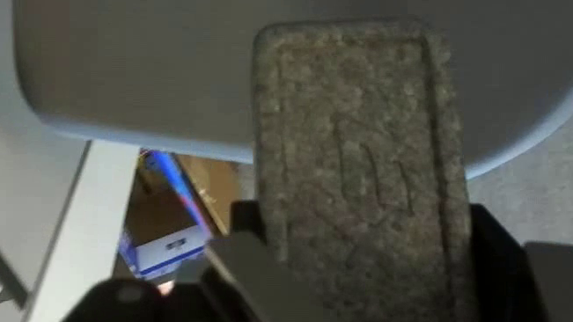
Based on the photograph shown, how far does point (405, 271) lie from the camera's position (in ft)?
0.505

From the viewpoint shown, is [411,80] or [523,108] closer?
[411,80]

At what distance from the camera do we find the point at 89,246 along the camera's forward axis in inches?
29.43

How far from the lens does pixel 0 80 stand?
655mm

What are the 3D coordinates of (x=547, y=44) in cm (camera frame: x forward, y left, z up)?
(49.1, -19.1, 8.6)

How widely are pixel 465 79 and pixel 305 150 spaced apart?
0.381 m

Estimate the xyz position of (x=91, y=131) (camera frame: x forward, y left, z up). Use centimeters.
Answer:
(53.9, 16.6, 2.5)

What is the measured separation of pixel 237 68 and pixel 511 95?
0.213 metres

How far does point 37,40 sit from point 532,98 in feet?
1.288

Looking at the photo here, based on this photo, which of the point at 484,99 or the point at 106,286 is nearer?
the point at 106,286

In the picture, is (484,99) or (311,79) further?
(484,99)

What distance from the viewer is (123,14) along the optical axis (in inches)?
19.11

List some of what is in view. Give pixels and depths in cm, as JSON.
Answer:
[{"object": "black eraser", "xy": [353, 120], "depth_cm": 16.0}]

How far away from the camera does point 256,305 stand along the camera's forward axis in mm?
104

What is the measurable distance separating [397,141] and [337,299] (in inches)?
1.61

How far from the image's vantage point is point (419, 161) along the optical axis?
0.160 m

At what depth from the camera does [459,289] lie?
5.97 inches

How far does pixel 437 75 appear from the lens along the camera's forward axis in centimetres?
16.4
